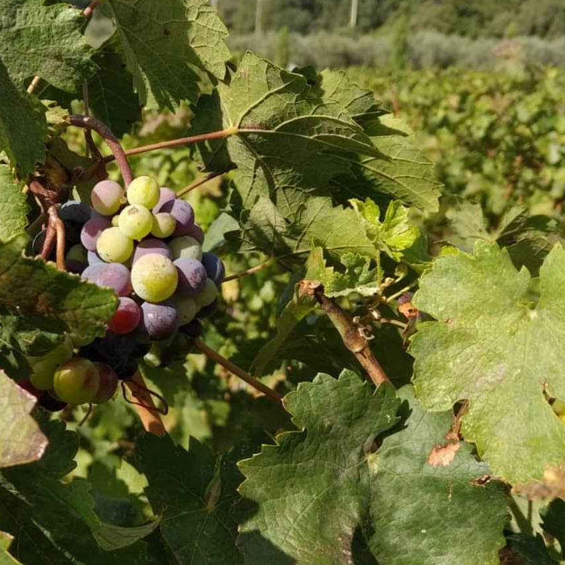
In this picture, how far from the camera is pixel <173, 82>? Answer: approx. 46.9 centimetres
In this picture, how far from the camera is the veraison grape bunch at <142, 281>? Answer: approx. 38.4 centimetres
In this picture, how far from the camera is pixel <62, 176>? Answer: approx. 42.5 centimetres
